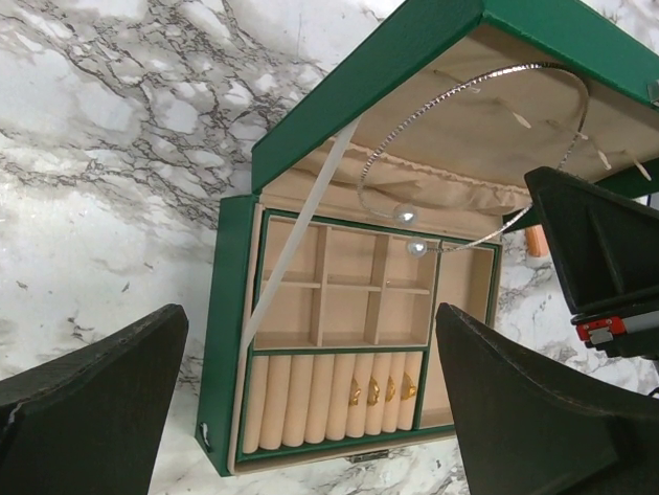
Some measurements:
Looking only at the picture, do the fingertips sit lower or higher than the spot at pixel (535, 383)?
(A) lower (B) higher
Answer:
(B)
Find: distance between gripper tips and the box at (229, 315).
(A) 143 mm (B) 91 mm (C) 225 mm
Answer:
(A)
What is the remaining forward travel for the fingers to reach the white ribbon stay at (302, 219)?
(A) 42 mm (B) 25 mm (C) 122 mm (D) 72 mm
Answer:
(D)
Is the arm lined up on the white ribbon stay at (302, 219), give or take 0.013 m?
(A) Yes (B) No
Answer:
(B)
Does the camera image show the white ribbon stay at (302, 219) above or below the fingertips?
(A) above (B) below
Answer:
(A)
